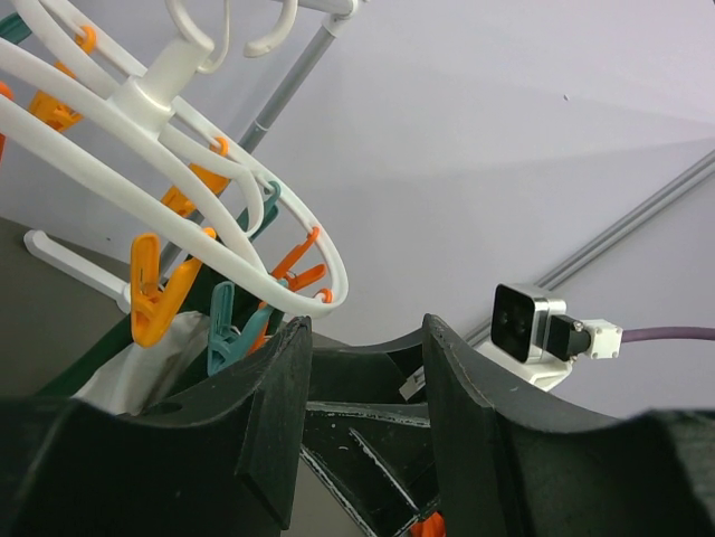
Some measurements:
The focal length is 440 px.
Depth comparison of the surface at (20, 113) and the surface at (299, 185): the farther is the surface at (299, 185).
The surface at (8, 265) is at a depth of 64.2 centimetres.
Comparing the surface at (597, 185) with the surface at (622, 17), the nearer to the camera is the surface at (622, 17).
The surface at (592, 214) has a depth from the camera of 94.5 centimetres.
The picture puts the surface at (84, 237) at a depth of 74.4 centimetres.
